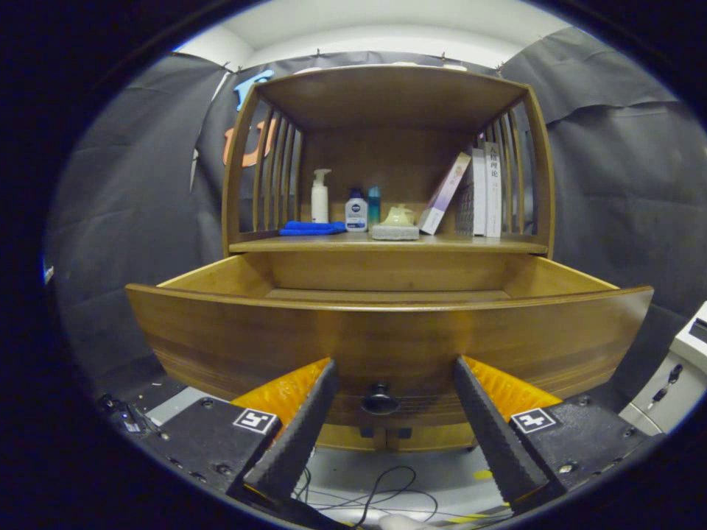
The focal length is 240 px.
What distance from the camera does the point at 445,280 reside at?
1.408 feet

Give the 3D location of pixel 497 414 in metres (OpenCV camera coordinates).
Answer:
(0.055, 0.072, 0.064)

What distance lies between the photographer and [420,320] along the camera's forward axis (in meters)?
0.14

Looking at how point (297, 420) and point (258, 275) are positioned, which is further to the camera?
point (258, 275)

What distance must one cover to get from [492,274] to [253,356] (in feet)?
1.44

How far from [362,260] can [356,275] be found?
0.04 m

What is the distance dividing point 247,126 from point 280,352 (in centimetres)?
44.3

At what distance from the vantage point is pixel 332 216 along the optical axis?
2.241 feet

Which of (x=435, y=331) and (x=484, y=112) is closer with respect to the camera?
(x=435, y=331)

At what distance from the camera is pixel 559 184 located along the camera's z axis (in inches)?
25.01

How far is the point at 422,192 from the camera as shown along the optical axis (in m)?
0.63

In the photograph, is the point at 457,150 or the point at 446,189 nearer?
the point at 446,189

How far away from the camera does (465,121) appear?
1.551 ft

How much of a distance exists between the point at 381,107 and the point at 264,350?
60.8 centimetres

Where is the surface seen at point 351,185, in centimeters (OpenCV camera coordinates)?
(-1.2, -26.2, 65.4)

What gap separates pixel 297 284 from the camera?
1.560ft

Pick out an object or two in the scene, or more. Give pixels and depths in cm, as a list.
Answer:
- drawer [389,331]: 14.0 cm

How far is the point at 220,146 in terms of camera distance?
0.93 m
